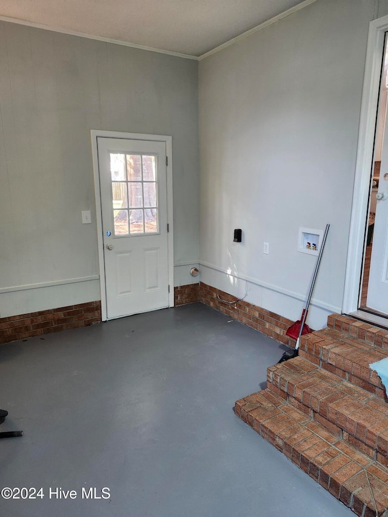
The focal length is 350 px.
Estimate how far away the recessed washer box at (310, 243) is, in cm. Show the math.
Edge pixels: (311, 228), (307, 253)
Physical size ≈ 22.4 cm
Size in the image = √((311 − 307)² + (253 − 228)²) = 25 px
Distance = focal length × physical size / size in the image = 350 × 22.4 / 25 = 313.6 cm
